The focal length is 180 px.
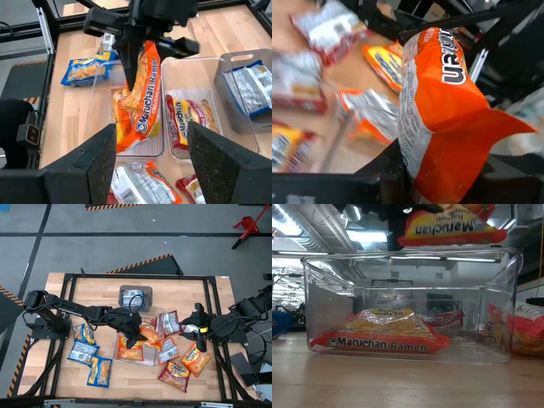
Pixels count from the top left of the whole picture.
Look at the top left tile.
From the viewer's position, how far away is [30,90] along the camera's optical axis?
163.7cm

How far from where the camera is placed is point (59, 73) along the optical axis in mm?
598

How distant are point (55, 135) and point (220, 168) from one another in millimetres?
481

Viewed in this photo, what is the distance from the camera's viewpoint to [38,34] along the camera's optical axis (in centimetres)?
70.8

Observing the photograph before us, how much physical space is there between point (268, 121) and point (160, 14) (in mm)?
391

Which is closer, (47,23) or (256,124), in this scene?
(256,124)

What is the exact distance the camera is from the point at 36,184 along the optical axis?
0.036 metres

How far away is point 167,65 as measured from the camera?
1.857ft

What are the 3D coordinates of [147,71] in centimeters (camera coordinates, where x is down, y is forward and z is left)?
(-4.1, 24.4, -1.5)

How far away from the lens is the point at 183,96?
1.645ft

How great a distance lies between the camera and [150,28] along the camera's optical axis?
0.865ft

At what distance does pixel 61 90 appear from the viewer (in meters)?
0.559

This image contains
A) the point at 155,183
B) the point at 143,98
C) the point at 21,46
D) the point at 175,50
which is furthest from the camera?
the point at 21,46

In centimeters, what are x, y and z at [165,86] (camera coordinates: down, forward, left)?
(-4.5, 52.8, -8.3)

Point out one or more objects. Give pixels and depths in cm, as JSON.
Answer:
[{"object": "orange noodle packet", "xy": [143, 93], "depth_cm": 23.4}]

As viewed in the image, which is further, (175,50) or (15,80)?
(15,80)

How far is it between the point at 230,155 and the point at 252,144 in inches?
17.12

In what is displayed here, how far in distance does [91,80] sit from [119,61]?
0.323 feet
